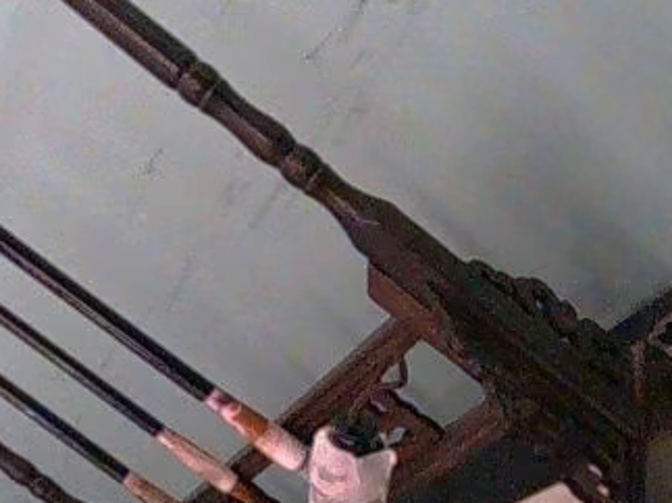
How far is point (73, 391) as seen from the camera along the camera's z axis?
56.4cm

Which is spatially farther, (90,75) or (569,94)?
(90,75)

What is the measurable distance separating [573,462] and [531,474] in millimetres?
106

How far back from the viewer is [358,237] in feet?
0.853

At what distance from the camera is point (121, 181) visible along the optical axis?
1.430 feet

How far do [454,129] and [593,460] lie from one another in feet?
0.523

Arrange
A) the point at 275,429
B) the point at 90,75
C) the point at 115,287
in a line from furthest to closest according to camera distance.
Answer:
the point at 115,287 → the point at 90,75 → the point at 275,429

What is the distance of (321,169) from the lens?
0.843ft

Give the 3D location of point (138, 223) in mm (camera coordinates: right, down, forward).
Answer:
(-110, -15, 450)

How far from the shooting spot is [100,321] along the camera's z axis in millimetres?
304

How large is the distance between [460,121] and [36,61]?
0.698 ft

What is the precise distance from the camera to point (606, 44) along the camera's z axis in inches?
12.72

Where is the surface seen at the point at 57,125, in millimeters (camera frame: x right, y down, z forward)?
(-147, -66, 427)

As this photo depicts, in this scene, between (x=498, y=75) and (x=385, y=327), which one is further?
(x=498, y=75)

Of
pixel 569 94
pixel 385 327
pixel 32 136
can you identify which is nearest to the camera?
pixel 385 327

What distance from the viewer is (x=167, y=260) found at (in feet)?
1.508

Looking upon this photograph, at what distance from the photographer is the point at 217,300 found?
467 mm

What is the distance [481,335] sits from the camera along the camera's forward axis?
0.850 ft

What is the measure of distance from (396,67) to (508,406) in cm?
16.4

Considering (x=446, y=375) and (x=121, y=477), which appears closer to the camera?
(x=121, y=477)

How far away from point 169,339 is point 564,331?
27.8 cm

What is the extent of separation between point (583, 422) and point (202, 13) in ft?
0.766

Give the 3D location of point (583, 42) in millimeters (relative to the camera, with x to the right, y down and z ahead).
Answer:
(93, -79, 325)
